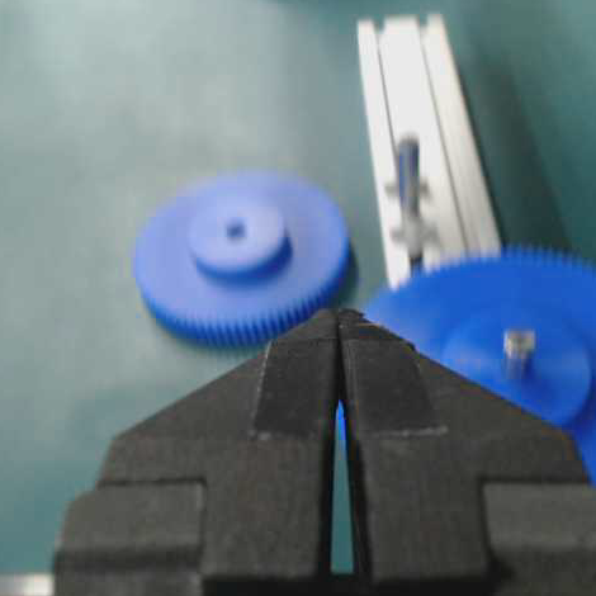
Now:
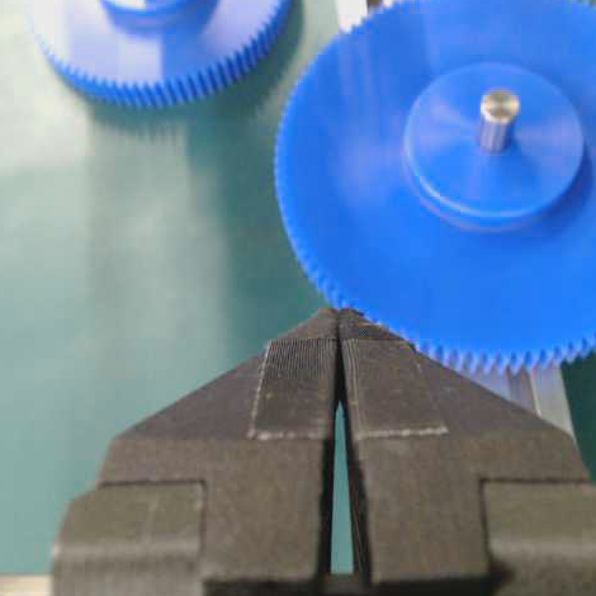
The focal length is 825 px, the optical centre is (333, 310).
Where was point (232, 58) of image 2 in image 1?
[298, 306]
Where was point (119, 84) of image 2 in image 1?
[204, 323]
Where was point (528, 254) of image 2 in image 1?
hidden
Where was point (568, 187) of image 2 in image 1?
[580, 405]
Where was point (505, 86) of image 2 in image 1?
[524, 326]
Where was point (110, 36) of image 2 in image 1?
[199, 286]
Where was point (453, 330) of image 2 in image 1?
hidden
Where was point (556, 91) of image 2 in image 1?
[566, 330]
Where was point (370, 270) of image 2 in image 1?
hidden
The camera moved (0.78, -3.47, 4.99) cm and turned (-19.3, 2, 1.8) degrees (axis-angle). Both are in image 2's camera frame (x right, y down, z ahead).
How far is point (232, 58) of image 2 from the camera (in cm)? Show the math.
Match in image 1: (298, 306)
Lens distortion: small
Without the rotation = (298, 306) rotated by (19.3, -2, -1.8) degrees = (261, 18)
Disparity in y = 18 − 58 = -40 px
Pixels from centre = 18 − 310 = -292 px
Depth = (focal length × move down − pixels from centre × move ahead) / disparity = (825 × (-3.47) − (-292) × 4.99) / (-40) = (-2862.75 − (-1457.08)) / (-40) = -1405.67 / (-40) = 35.1 cm
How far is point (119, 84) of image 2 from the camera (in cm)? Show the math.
Match in image 1: (204, 323)
Lens distortion: small
Without the rotation = (204, 323) rotated by (19.3, -2, -1.8) degrees = (162, 40)
Disparity in y = 40 − 84 = -44 px
Pixels from centre = 40 − 310 = -270 px
Depth = (focal length × move down − pixels from centre × move ahead) / disparity = (825 × (-3.47) − (-270) × 4.99) / (-44) = (-2862.75 − (-1347.3)) / (-44) = -1515.45 / (-44) = 34.4 cm
